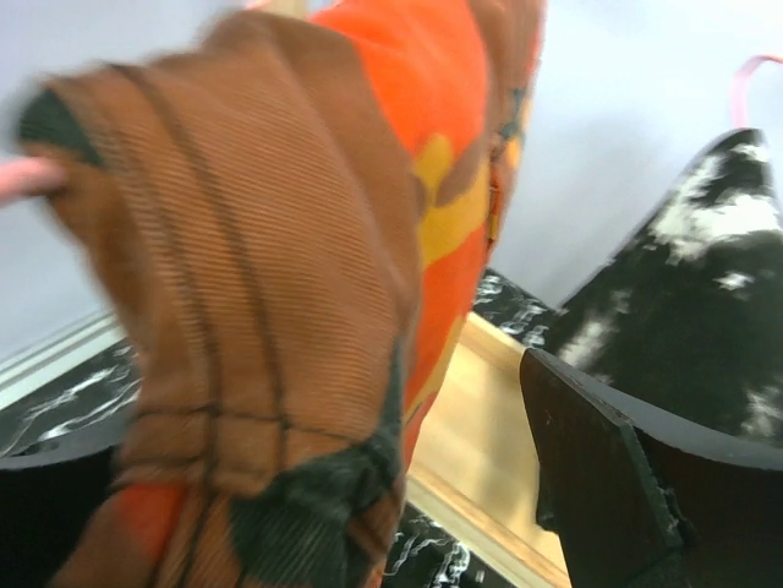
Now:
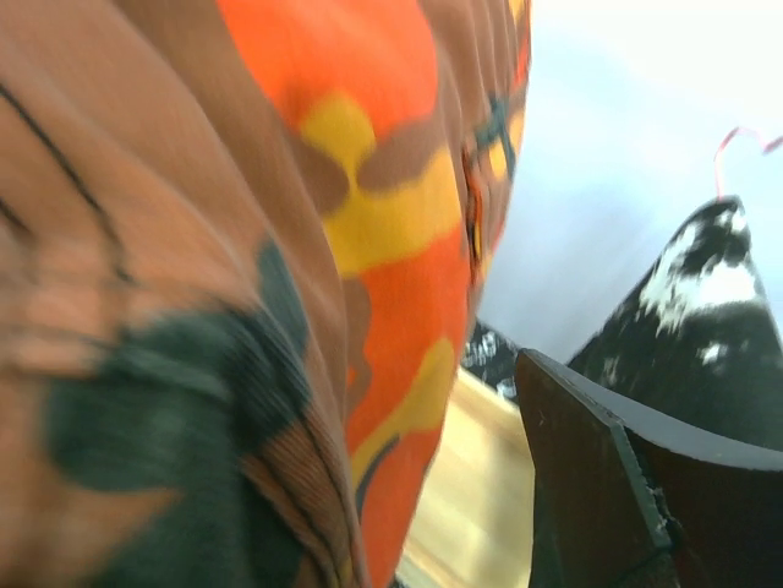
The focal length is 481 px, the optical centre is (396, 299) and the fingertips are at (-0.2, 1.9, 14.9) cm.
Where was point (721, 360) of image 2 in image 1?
[746, 288]
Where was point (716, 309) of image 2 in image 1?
[741, 238]
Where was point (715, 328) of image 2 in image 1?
[739, 257]
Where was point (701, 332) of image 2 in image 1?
[724, 261]
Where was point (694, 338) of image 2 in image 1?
[716, 267]
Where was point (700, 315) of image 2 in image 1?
[723, 244]
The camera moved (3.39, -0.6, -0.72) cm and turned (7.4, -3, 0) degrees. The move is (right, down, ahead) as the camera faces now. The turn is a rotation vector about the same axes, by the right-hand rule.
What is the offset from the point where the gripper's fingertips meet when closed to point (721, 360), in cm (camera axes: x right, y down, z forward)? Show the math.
Match in image 1: (746, 288)
Lens distortion: small
Without the rotation = (746, 288) rotated by (-7.4, 3, 0) degrees = (788, 351)
Disparity in x = 788 − 721 = 67 px
Pixels from centre = 788 − 396 = 392 px
Depth = (focal length × move right − pixels from centre × move ahead) ÷ disparity = (481 × 3.39 − 392 × (-0.72)) ÷ 67 = (1630.59 − (-282.24)) ÷ 67 = 1912.83 ÷ 67 = 28.5 cm
Right of the camera ≈ 19.5 cm
Down from the camera ≈ 3.7 cm
Offset = (right, down, depth) − fingertips = (19.5, 3.7, 28.5) − (-0.2, 1.9, 14.9) = (19.7, 1.8, 13.6) cm
Between the fingers? no
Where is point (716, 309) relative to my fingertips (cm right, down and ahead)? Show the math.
Match in image 1: (741, 238)
Lens distortion: small
Without the rotation = (741, 238) rotated by (-7.4, 3, 0) degrees = (778, 299)
Disparity in x = 778 − 716 = 62 px
Pixels from centre = 778 − 396 = 382 px
Depth = (focal length × move right − pixels from centre × move ahead) ÷ disparity = (481 × 3.39 − 382 × (-0.72)) ÷ 62 = (1630.59 − (-275.04)) ÷ 62 = 1905.63 ÷ 62 = 30.7 cm
Right of the camera ≈ 20.7 cm
Down from the camera ≈ 0.7 cm
Offset = (right, down, depth) − fingertips = (20.7, 0.7, 30.7) − (-0.2, 1.9, 14.9) = (20.9, -1.2, 15.8) cm
Between the fingers? no
